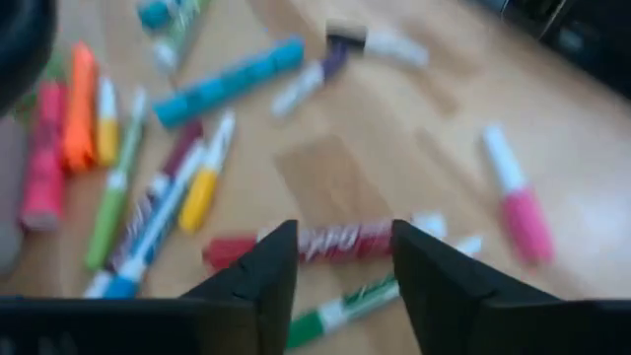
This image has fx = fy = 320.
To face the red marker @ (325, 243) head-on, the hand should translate 0.6cm left and 2.7cm down.
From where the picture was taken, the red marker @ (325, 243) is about 15.7cm away.
